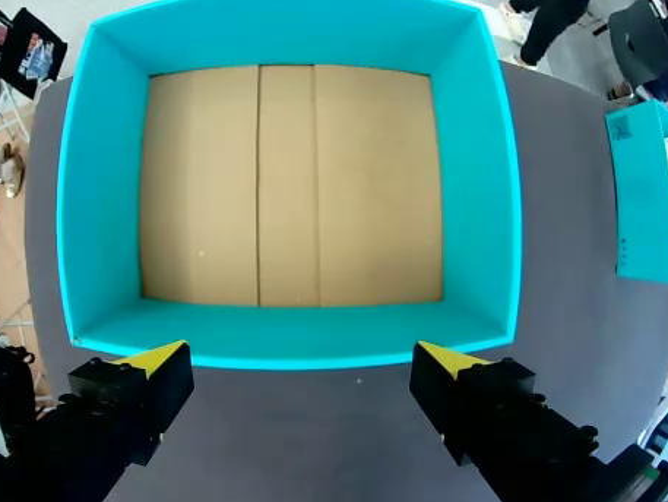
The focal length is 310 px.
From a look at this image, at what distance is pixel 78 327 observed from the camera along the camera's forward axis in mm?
188

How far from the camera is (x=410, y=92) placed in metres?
0.332

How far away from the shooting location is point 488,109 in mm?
225

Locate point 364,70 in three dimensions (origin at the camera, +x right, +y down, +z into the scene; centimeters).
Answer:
(4.1, -21.2, 32.3)

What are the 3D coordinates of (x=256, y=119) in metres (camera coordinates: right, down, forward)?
(-0.085, -0.147, 0.315)

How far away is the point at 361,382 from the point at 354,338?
14.5 centimetres

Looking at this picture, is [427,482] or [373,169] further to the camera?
[427,482]

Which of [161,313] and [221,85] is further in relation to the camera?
[221,85]

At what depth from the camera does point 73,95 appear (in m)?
0.166

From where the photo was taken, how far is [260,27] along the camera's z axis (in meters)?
0.235

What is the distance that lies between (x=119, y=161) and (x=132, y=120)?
56 millimetres

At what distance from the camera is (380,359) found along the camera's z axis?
0.208 m

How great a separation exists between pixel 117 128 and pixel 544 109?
577 millimetres

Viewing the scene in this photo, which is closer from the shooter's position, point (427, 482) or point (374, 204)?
point (374, 204)

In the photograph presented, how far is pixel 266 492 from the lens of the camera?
14.10 inches

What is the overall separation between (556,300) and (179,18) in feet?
1.952

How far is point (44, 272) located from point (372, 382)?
484 millimetres

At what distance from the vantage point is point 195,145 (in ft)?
1.016

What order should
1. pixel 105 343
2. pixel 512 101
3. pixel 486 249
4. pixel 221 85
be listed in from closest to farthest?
pixel 105 343 < pixel 486 249 < pixel 221 85 < pixel 512 101

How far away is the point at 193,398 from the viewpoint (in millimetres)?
336

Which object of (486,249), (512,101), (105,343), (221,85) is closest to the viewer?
(105,343)

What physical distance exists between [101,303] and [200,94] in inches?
10.11

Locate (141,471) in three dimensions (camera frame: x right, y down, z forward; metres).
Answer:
(-0.301, 0.375, 0.336)
